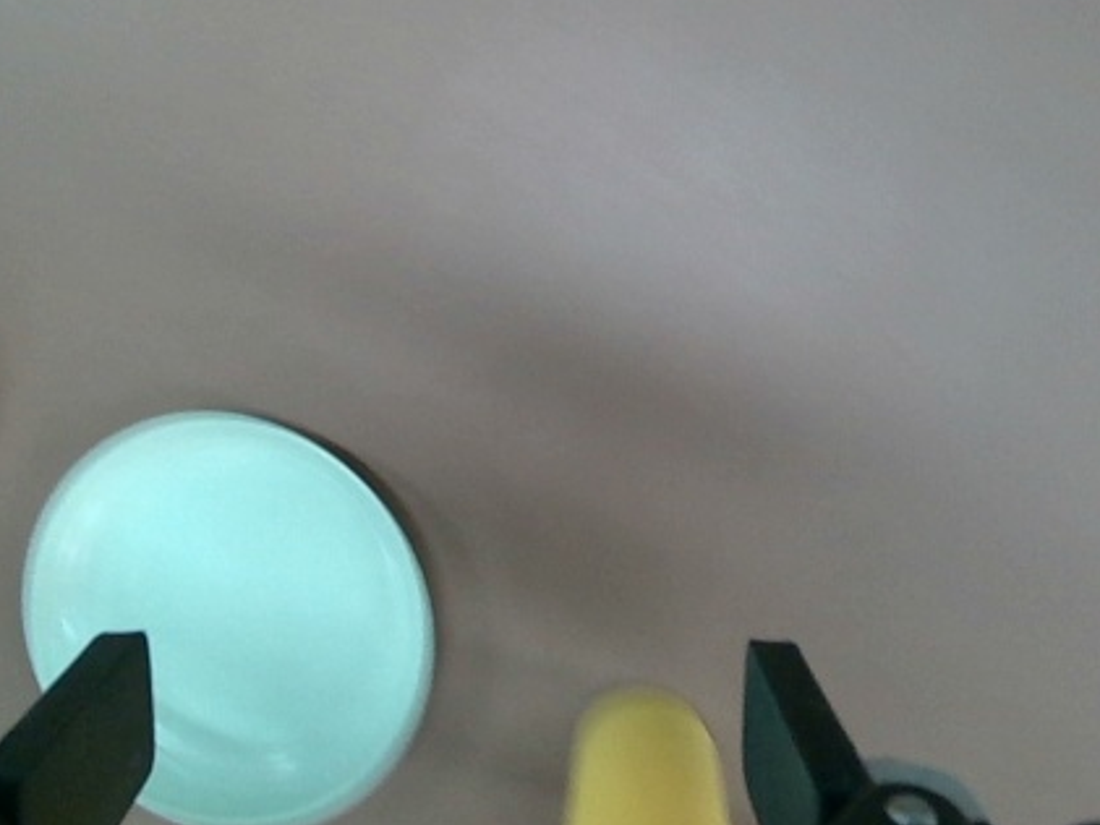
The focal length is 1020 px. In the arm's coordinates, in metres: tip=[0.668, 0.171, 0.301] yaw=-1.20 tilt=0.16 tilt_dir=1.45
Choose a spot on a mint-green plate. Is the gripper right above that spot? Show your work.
Mint-green plate: at (212, 533)
Where the gripper would land: (589, 400)
Gap right in the picture ≈ -0.181 m
Gap up in the picture ≈ -0.066 m
Picture right, in the arm's axes = (cos(yaw), sin(yaw)) = (cos(-1.20), sin(-1.20)) = (0.362, -0.932)
Picture up, in the arm's axes = (-sin(yaw), cos(yaw)) = (0.932, 0.362)
Move = gap right · picture right + gap up · picture up = -0.181 · (0.362, -0.932) + (-0.066) · (0.932, 0.362) = (-0.127, 0.145) m
Target = tip + move = (0.668, 0.171) + (-0.127, 0.145) = (0.541, 0.316) m
Distance to move = √((-0.127)² + 0.145²) = 0.193 m
Lined up (within 0.02 m)? 0.193 ≥ 0.02, so no
